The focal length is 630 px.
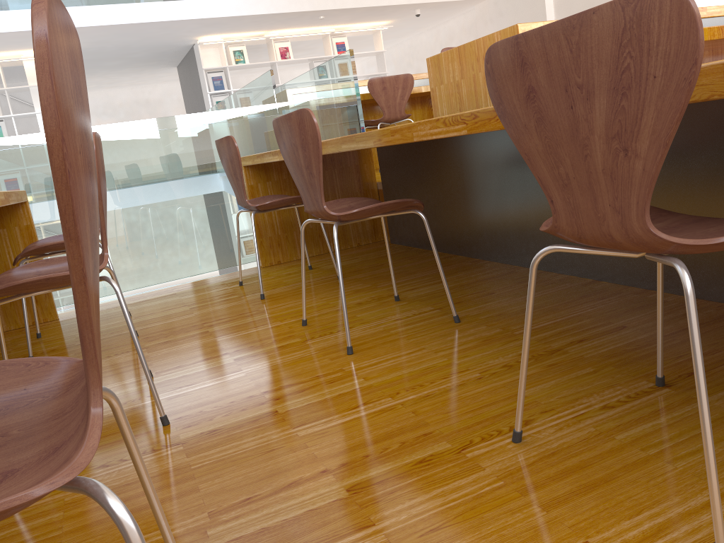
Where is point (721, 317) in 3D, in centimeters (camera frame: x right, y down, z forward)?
(92, 12, 161)

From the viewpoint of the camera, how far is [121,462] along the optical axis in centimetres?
133

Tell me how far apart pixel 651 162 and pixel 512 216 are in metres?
1.73

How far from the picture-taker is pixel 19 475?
0.47m

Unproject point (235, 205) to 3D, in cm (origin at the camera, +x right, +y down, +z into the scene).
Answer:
(-68, -36, 339)

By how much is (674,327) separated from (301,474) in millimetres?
1034

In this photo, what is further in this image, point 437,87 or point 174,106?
point 174,106

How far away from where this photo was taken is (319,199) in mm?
1824

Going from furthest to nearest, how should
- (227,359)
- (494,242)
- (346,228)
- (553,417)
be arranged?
(346,228)
(494,242)
(227,359)
(553,417)

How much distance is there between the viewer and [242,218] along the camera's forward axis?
3.42 meters

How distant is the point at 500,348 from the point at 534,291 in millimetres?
609

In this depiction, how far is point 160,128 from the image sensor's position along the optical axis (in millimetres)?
7604

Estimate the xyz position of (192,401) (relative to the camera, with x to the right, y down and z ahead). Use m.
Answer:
(-0.43, 0.33, 1.61)

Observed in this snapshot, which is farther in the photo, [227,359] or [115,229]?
[115,229]

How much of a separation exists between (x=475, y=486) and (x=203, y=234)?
2575 mm

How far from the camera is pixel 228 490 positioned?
114cm

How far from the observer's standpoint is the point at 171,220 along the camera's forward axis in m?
3.24

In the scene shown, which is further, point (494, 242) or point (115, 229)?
point (115, 229)

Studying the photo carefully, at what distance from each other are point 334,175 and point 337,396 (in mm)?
2215

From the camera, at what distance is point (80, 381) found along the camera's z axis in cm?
62

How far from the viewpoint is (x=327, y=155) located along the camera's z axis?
11.5ft

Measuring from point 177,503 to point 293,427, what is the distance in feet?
1.01

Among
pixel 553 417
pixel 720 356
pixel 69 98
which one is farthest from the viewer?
pixel 720 356
